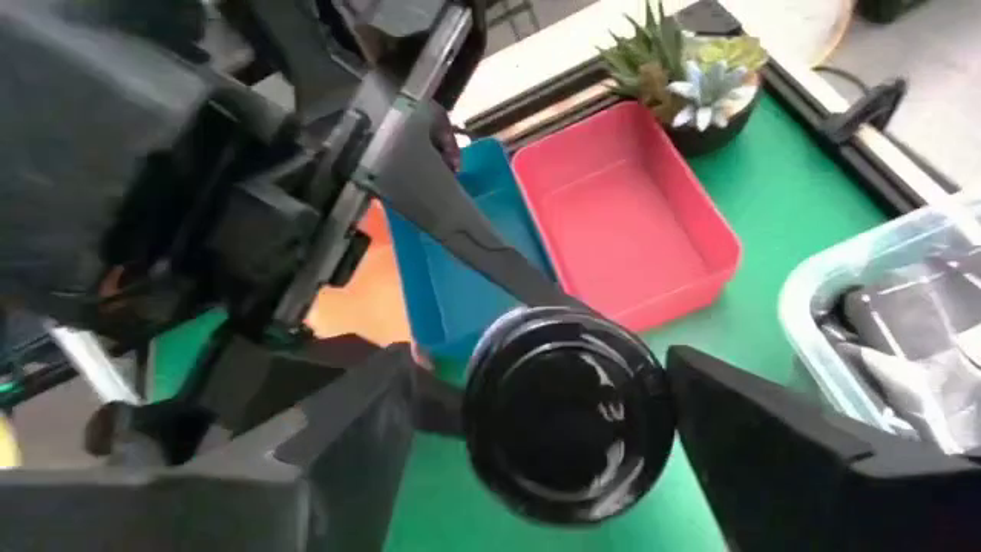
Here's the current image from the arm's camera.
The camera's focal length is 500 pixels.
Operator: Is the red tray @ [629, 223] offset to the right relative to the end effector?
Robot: Yes.
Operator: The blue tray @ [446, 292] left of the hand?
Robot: Yes.
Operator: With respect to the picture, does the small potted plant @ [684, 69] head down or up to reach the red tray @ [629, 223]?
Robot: Down.
